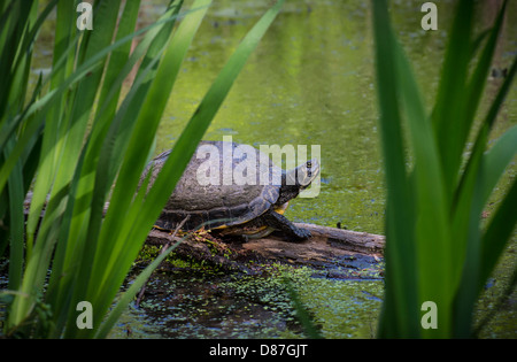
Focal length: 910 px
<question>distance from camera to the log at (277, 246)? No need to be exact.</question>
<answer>Close to 1.6 m.</answer>
